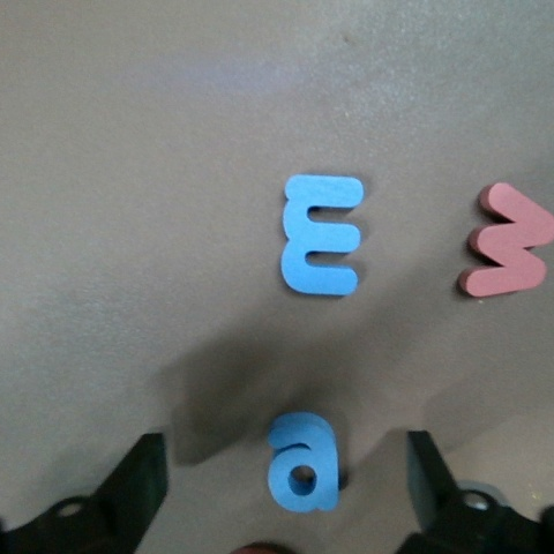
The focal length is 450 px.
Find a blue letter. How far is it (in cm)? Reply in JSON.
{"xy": [307, 191], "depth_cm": 13.6}
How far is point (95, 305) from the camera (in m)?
0.150
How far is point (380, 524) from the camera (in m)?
0.163
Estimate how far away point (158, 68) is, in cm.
13.8
